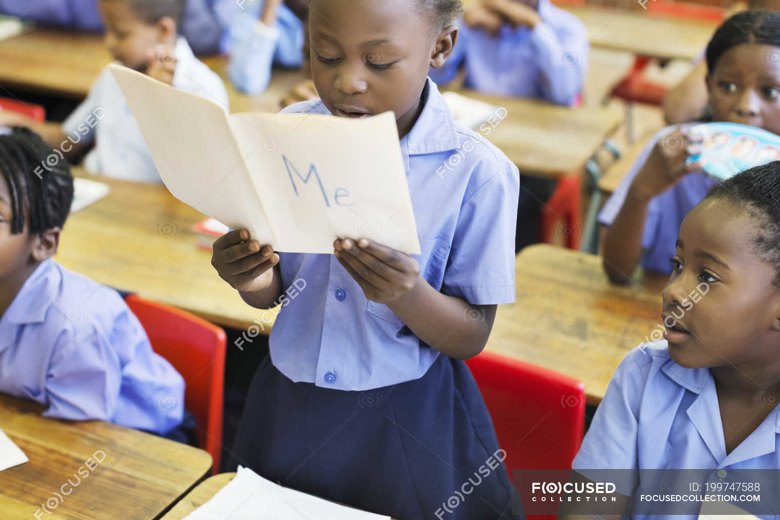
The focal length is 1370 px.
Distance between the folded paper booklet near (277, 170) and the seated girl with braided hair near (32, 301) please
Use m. 0.66
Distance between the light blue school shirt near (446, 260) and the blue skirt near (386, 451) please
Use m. 0.27
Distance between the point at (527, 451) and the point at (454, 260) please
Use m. 0.42
